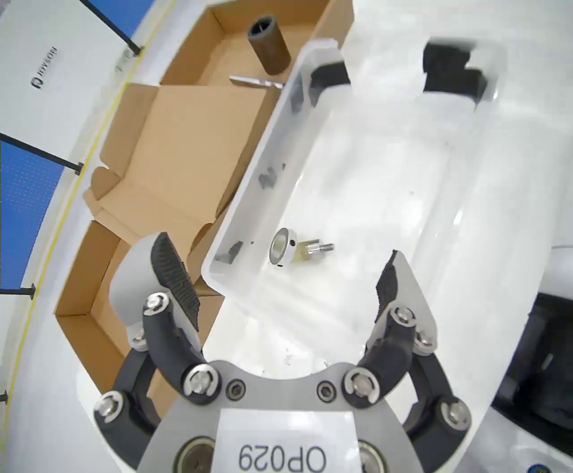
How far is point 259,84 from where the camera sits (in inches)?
14.96

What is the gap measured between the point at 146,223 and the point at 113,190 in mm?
162

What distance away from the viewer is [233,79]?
0.411 meters

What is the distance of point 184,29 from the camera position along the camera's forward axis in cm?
188.8

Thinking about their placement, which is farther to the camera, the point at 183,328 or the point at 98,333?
the point at 98,333

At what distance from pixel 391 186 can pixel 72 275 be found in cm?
57.7

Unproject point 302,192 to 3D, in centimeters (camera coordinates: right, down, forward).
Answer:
(3.4, -6.9, 30.3)

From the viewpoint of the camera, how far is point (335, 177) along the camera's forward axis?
28.9 cm

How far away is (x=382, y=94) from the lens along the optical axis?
11.33 inches

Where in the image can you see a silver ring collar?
(282,247)

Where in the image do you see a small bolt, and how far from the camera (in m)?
(314, 247), 0.260 m

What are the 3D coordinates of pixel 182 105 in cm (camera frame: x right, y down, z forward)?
(-17.0, -24.4, 37.1)

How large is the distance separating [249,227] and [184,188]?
15.1 cm

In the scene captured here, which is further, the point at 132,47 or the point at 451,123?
the point at 132,47

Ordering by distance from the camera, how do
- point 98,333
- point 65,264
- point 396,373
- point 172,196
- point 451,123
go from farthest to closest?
point 65,264
point 98,333
point 172,196
point 451,123
point 396,373

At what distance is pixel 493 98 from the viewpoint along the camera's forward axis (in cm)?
23.1

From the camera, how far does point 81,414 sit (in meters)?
1.408

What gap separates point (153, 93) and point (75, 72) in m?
2.617

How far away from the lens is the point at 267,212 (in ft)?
0.936
